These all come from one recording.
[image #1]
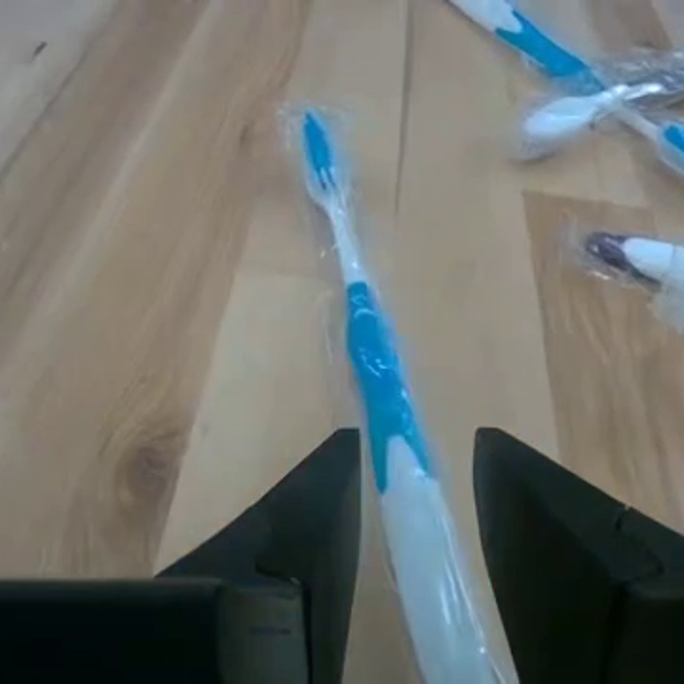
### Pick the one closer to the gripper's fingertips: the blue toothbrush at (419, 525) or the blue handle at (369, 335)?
blue toothbrush

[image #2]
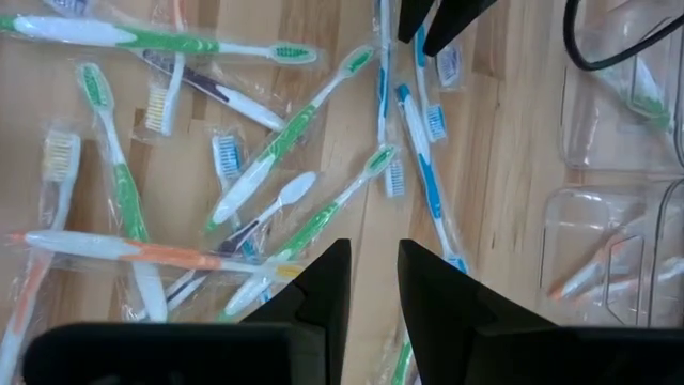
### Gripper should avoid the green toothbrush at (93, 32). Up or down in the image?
down

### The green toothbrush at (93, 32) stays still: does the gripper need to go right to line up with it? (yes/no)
no

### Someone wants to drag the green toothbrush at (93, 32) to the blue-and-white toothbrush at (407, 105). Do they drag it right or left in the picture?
right

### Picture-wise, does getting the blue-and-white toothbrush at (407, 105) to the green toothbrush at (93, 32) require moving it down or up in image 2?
up

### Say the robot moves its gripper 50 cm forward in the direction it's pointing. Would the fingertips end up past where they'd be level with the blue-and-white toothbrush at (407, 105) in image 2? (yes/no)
yes

